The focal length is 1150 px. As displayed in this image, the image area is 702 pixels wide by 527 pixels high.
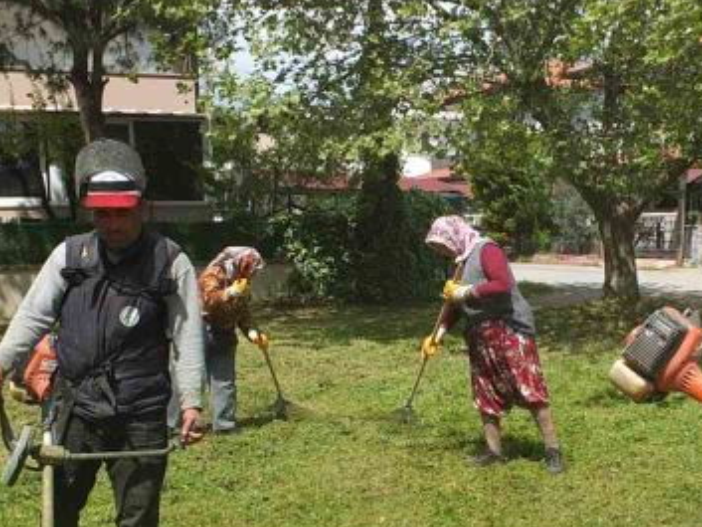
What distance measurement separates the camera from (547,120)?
14.0 meters

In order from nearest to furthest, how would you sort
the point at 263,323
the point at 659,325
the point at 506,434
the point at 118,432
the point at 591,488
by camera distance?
1. the point at 659,325
2. the point at 118,432
3. the point at 591,488
4. the point at 506,434
5. the point at 263,323

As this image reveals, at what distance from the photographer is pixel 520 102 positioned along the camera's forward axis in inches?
554

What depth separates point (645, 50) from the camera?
12592 millimetres

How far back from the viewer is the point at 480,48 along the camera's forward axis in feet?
47.1

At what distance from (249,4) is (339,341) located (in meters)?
4.43

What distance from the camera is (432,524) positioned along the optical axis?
624 centimetres

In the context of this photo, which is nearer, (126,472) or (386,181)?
(126,472)

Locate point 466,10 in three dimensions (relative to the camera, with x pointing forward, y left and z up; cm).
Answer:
(1418, -142, 303)

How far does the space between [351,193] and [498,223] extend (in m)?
7.59

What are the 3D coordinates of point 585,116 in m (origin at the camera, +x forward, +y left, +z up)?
(14.70, -3.01, 1.89)

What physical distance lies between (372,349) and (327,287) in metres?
6.47

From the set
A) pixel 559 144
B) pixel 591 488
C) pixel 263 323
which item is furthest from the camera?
pixel 263 323

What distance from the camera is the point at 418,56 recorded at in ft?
48.4

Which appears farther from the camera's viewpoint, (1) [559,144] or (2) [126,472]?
(1) [559,144]

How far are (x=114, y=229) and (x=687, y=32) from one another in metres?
6.77

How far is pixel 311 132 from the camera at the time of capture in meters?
15.2

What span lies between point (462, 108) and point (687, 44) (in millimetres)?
3956

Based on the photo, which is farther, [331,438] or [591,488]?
[331,438]

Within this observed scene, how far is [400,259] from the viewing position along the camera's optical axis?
68.9ft

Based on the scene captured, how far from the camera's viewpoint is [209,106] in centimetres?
1522

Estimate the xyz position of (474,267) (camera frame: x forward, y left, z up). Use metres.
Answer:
(7.30, -0.79, -0.02)

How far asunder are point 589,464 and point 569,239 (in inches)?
1233
